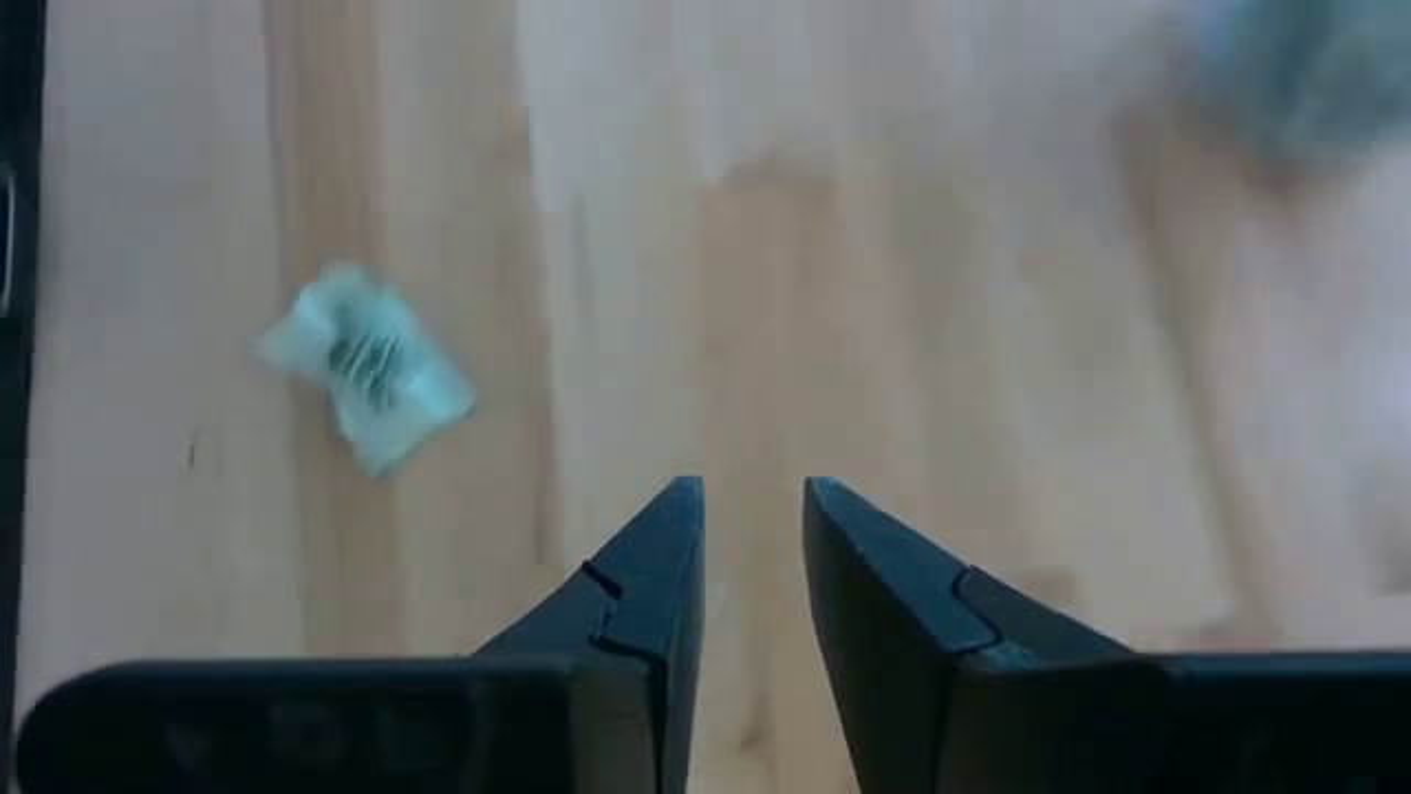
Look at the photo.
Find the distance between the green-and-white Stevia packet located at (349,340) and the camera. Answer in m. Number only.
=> 0.193
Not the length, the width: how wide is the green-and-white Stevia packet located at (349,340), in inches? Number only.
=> 1.2
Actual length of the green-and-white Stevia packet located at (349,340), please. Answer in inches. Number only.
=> 2.0
